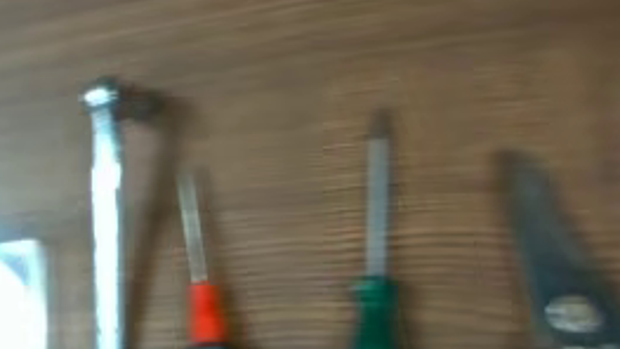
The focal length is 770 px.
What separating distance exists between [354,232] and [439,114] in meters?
0.053

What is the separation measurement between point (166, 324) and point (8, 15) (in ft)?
0.567

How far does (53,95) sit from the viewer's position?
1.097 feet

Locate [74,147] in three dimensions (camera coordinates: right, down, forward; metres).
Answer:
(-0.104, -0.012, 0.325)

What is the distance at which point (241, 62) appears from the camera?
31.8 cm

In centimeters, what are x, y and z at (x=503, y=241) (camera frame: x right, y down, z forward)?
(6.4, 2.3, 27.8)

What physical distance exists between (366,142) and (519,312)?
0.262 ft

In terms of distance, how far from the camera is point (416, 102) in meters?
0.298

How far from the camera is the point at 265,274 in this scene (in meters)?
0.292

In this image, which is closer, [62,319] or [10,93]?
[62,319]

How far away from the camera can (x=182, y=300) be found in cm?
29.6

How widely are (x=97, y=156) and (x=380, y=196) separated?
0.108 metres

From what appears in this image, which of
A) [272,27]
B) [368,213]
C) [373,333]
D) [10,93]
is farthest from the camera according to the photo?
[10,93]

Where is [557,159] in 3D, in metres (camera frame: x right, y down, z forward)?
(0.083, -0.005, 0.282)

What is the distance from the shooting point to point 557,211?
0.276m

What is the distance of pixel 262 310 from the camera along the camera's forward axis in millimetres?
289

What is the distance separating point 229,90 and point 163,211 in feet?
0.185

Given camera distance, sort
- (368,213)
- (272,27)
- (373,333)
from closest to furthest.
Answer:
(373,333) → (368,213) → (272,27)

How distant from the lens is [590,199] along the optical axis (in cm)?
27.6

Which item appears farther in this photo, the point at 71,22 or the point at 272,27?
the point at 71,22

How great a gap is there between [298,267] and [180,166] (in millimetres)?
65

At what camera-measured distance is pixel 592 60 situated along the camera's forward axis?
0.946 ft

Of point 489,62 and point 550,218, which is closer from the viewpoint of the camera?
point 550,218
